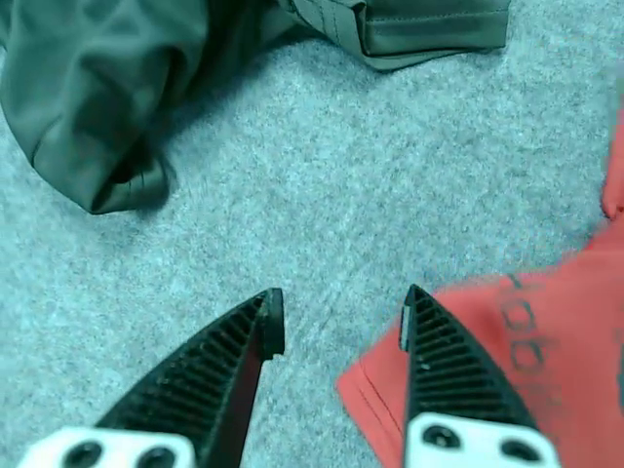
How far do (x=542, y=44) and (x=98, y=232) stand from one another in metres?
0.25

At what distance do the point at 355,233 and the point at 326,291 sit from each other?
3.2cm

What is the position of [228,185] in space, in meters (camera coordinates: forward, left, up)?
(0.234, 0.038, 0.022)

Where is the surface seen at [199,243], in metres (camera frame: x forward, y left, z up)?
(0.230, 0.053, -0.008)

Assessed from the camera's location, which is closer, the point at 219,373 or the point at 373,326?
the point at 219,373

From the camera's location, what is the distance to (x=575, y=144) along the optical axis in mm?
223

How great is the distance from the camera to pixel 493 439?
0.241ft

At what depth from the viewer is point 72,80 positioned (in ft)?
0.62

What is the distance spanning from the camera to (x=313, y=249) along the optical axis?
224 millimetres

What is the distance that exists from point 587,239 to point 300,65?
0.554ft

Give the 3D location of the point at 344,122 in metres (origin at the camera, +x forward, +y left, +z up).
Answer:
(0.234, -0.023, 0.056)

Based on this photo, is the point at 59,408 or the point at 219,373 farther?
the point at 59,408

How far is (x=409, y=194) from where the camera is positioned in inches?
8.85

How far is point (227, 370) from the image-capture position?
0.319 feet

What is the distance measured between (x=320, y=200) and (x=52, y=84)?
139mm

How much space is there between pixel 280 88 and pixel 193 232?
9.0 cm

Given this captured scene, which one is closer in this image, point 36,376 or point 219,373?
point 219,373

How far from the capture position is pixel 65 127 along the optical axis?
0.647 ft

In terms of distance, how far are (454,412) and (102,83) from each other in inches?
7.32

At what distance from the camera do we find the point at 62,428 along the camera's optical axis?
0.723 ft

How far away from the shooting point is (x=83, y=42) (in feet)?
0.66
